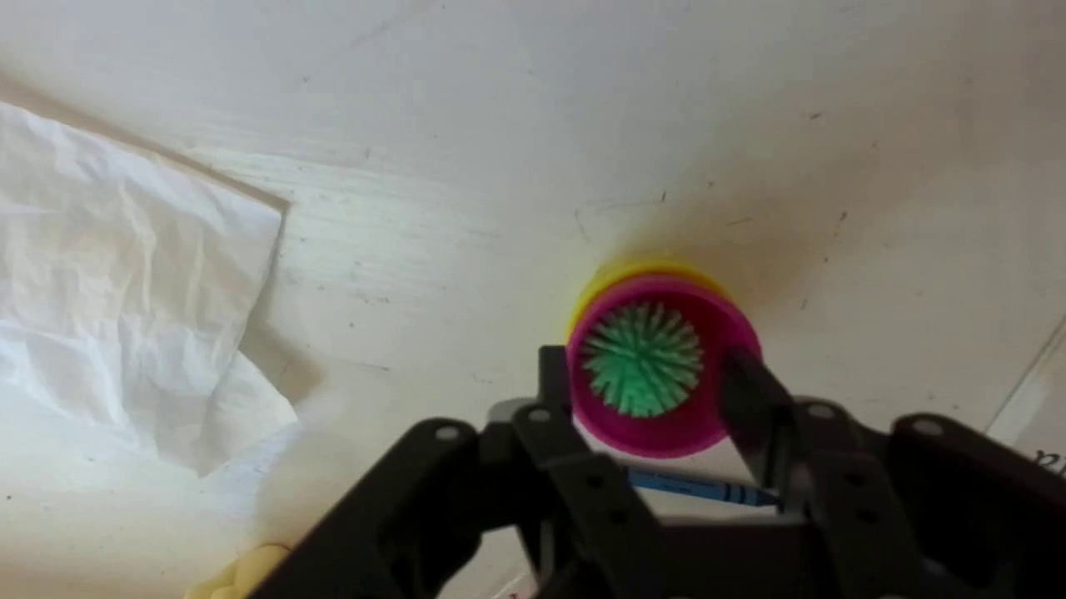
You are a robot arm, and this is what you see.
**Question:** What's the actual width across the spiky green toy?
Options: 1.4 inches | 2.5 inches
**Answer:** 1.4 inches

**Question:** Please tell me the depth of the blue crayon as seen from the camera.
Options: 4.8 inches | 10.3 inches | 7.1 inches | 15.1 inches
**Answer:** 10.3 inches

**Question:** camera to the spiky green toy distance pls
Options: 7.7 inches | 1.7 inches | 3.7 inches | 0.8 inches
**Answer:** 7.7 inches

